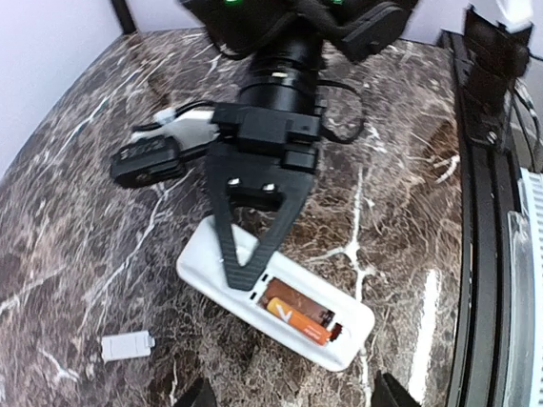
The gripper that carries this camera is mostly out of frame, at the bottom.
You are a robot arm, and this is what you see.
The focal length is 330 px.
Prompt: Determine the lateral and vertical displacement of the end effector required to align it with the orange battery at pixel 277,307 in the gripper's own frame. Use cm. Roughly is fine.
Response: 1 to the left, 4 down

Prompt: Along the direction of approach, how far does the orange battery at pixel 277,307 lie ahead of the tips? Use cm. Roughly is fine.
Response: 10

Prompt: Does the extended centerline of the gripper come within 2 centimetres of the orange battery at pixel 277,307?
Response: no

